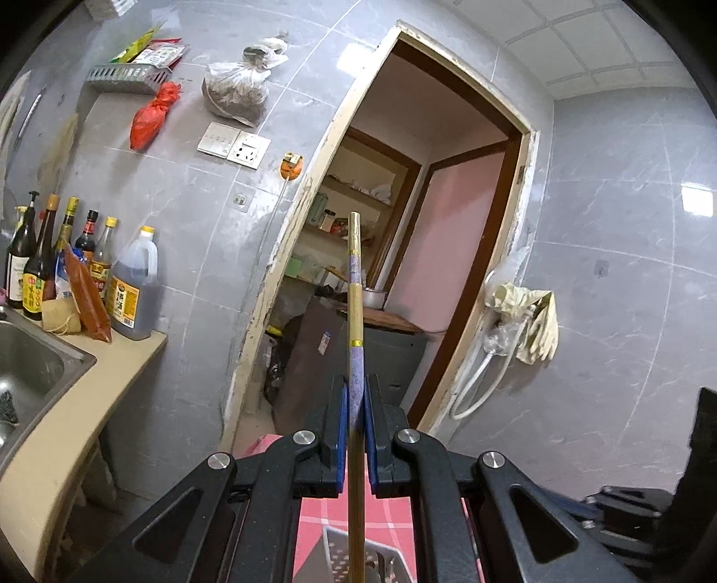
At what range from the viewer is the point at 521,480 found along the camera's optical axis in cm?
5.5

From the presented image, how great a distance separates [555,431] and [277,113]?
1196mm

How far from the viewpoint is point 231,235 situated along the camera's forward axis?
0.600 meters

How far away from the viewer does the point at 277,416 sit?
157.9 centimetres

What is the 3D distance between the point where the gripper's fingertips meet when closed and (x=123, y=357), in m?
0.543

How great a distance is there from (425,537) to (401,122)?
2.375 meters

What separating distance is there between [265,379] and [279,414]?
23.9cm

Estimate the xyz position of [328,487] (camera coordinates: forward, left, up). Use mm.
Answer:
(66, 7, -49)

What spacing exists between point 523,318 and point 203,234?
3.139ft

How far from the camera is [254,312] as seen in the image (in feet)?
2.218

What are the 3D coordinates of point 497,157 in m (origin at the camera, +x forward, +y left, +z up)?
(1.226, -0.808, 0.874)

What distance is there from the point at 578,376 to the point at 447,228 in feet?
3.782

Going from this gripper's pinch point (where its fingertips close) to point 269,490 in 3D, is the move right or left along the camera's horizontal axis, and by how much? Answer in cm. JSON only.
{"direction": "left", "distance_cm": 2.1}

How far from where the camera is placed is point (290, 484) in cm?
6.0

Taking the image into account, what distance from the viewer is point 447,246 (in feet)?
4.881

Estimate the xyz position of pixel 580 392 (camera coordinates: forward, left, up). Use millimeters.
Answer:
(591, -679, -239)

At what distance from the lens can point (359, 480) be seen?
94 millimetres

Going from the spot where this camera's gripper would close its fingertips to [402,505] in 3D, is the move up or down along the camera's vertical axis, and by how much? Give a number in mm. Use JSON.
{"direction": "down", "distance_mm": 278}

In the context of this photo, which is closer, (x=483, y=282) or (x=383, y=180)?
(x=483, y=282)

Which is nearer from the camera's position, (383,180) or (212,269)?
(212,269)

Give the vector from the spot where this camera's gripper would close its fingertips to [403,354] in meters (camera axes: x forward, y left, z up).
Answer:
(1.185, -0.242, -0.171)

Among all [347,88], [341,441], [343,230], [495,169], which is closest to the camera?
[341,441]

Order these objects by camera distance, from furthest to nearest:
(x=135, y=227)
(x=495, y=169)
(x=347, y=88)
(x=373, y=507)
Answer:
1. (x=495, y=169)
2. (x=347, y=88)
3. (x=135, y=227)
4. (x=373, y=507)

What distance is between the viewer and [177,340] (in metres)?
0.607

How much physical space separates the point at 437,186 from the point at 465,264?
30.74 inches

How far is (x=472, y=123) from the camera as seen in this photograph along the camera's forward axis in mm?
1489

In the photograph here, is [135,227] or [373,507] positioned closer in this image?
[373,507]
